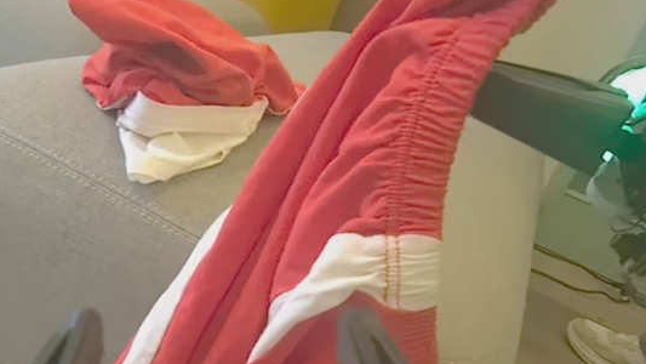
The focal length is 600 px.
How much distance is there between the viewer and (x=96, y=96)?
525 millimetres

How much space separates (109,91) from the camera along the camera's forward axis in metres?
0.488

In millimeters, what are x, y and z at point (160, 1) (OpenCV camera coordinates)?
(-137, -150, 498)

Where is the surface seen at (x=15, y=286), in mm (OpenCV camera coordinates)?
(-270, 90, 479)

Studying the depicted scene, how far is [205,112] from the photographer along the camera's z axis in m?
0.479

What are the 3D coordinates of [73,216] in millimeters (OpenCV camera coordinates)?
(-202, 26, 455)

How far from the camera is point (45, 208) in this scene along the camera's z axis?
45.9cm

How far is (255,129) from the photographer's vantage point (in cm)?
52.9

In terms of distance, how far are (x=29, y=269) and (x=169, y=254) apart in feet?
0.457

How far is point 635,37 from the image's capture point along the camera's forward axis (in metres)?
1.733

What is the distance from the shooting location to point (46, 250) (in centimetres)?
46.2

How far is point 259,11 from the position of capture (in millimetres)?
1420

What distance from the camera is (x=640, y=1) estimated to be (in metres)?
1.731
